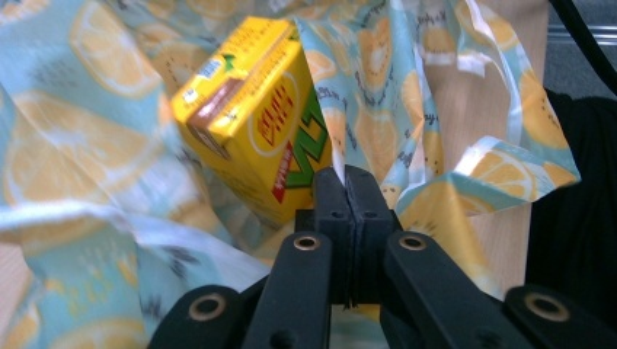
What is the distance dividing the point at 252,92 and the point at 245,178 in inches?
1.52

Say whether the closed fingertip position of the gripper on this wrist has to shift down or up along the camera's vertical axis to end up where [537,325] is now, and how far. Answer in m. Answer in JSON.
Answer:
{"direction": "down", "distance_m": 0.017}

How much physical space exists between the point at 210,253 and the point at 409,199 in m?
0.083

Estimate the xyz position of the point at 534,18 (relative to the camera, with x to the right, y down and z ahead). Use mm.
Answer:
(175, -121, 243)

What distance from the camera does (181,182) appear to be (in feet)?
0.378

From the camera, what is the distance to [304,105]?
140 mm

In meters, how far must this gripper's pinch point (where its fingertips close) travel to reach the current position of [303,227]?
0.026

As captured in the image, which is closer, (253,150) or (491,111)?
(253,150)

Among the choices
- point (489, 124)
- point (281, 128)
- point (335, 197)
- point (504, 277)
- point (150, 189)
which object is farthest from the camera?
point (489, 124)

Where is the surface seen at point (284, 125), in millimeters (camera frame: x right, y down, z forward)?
(-10, -21, 133)

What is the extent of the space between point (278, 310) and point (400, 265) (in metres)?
0.027

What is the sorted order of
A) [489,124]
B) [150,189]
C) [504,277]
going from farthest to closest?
1. [489,124]
2. [504,277]
3. [150,189]

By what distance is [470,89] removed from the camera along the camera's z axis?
22.6 cm

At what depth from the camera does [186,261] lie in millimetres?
97

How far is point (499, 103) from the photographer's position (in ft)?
0.703

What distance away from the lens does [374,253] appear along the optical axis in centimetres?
8.1

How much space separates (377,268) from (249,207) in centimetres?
10.2

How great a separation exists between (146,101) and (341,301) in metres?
0.100

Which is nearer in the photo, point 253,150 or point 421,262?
point 421,262

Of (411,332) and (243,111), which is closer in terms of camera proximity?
(411,332)

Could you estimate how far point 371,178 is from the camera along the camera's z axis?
10.1 centimetres

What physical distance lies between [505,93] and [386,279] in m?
0.200

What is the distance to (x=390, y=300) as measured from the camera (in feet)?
0.241

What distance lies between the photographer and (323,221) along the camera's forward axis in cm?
8.0

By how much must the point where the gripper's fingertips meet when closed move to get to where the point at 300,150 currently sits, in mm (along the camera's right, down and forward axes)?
(-14, -19, 35)

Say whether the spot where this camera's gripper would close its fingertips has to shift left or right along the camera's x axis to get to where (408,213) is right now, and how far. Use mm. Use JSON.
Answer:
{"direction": "right", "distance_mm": 31}

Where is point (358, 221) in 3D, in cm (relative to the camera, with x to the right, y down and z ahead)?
(1.3, 1.2, 8.0)
